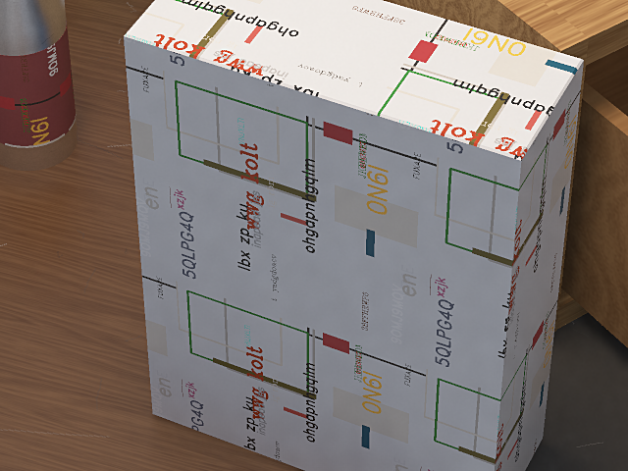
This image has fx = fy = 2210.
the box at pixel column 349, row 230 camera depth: 82.5 cm
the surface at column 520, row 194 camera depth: 77.7 cm
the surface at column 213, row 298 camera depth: 88.8 cm
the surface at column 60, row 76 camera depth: 104.3 cm
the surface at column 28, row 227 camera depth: 104.3 cm
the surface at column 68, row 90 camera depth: 105.6 cm
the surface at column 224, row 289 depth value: 88.1 cm
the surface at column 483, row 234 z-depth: 79.5 cm
